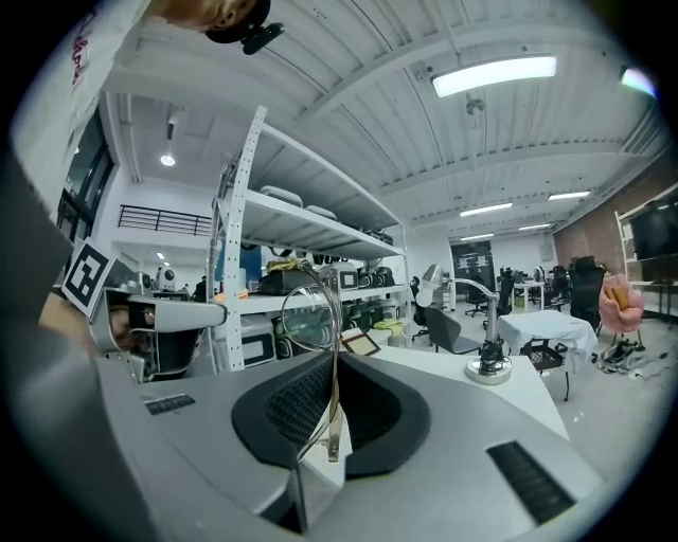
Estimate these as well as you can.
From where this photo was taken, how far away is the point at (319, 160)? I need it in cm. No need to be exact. It's roughly 87 cm from the lens.
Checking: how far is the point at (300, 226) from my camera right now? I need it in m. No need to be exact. Somewhere near 0.93 m.
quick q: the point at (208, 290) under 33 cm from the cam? no
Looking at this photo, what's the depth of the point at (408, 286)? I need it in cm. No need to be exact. 193 cm or so.
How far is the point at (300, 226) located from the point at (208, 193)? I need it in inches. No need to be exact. About 243 in.
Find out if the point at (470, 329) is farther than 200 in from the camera no
